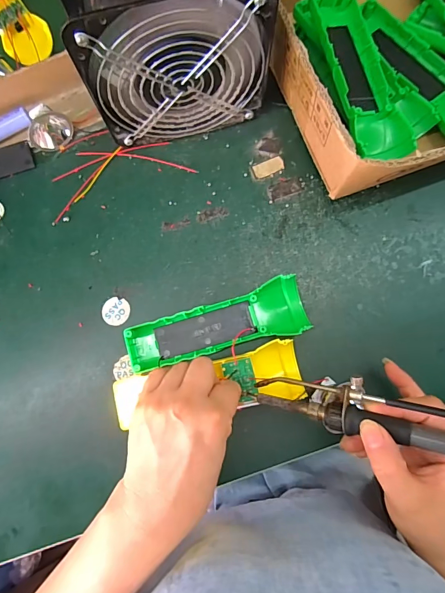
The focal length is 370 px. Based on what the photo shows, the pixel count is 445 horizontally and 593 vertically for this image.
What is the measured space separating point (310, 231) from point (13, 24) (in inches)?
15.66

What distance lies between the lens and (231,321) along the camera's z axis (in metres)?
0.337

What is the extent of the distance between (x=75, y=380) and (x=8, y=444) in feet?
0.277

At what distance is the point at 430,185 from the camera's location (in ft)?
1.178

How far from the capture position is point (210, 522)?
0.277 m

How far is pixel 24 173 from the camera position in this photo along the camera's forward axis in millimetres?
371

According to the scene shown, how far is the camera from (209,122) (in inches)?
13.84

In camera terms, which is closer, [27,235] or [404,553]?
[404,553]

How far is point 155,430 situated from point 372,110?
31.7cm

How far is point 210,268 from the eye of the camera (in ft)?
1.158

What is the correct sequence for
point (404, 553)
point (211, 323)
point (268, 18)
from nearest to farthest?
point (404, 553) → point (268, 18) → point (211, 323)

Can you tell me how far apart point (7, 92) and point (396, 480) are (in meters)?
0.471

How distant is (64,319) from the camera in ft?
1.148

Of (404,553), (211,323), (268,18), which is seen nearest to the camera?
(404,553)

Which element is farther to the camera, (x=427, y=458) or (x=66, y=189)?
(x=66, y=189)

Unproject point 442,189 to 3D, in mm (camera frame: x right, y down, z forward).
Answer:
(207, -102, 359)

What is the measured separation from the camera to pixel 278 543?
0.794 feet

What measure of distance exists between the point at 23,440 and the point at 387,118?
0.430 meters

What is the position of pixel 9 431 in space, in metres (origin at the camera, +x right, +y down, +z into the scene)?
(-0.201, 0.127, 0.336)

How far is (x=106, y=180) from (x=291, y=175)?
0.187m

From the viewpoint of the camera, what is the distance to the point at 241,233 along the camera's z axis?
1.178 ft

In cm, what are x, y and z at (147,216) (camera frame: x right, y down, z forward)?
(-7.6, -8.1, 36.2)

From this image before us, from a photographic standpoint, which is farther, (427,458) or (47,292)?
(47,292)
